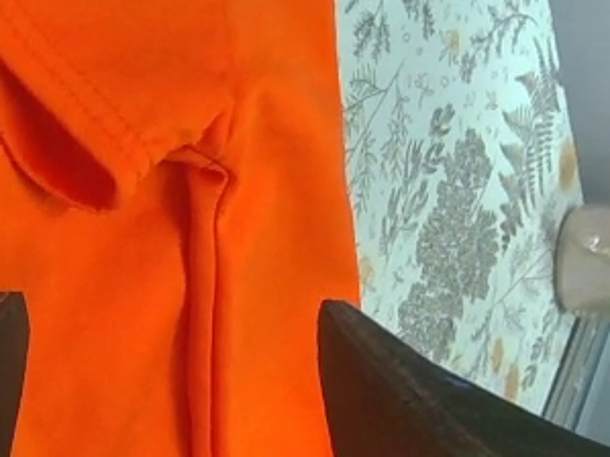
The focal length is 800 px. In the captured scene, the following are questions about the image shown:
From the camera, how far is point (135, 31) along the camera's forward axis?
216 mm

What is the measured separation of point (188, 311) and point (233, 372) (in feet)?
0.105

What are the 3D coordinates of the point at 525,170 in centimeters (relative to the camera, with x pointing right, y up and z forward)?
(14.2, 3.8, 55.3)

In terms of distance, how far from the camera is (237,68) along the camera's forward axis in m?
0.243

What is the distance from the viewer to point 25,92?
0.637 ft

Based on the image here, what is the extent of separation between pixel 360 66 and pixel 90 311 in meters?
0.187

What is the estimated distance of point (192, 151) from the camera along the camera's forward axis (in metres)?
0.233

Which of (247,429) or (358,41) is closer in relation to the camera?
(247,429)

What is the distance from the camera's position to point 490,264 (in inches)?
20.09

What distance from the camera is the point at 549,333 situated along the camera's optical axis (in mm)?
623

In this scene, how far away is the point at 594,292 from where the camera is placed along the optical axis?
61.2 cm

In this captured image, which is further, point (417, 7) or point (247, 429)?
point (417, 7)

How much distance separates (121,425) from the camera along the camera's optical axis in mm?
236

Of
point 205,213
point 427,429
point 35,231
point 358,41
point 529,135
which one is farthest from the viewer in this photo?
point 529,135

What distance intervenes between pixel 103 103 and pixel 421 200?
0.245 meters

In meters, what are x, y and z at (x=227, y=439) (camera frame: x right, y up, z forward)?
(-0.027, -0.072, 0.273)

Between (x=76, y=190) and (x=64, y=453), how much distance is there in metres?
0.075

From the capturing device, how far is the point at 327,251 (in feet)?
1.024

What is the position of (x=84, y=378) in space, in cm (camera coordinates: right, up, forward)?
(-6.3, -4.3, 22.3)

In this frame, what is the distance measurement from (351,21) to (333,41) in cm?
6.3

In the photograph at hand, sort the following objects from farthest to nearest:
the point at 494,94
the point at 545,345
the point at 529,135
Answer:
the point at 545,345 → the point at 529,135 → the point at 494,94

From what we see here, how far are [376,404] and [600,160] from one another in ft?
2.052

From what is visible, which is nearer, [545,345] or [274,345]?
[274,345]
